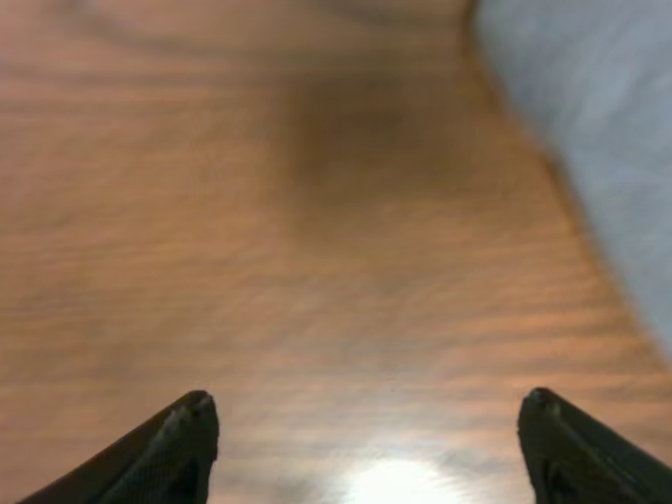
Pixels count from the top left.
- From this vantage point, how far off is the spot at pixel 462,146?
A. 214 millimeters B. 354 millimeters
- A
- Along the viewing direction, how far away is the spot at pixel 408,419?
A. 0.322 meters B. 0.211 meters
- B
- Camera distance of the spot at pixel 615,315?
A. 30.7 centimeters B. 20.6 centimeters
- B
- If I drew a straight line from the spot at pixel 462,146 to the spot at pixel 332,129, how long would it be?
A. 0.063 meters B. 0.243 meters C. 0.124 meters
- A
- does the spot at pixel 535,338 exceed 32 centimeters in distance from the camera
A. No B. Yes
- A
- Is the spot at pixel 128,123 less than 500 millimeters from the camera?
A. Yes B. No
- A
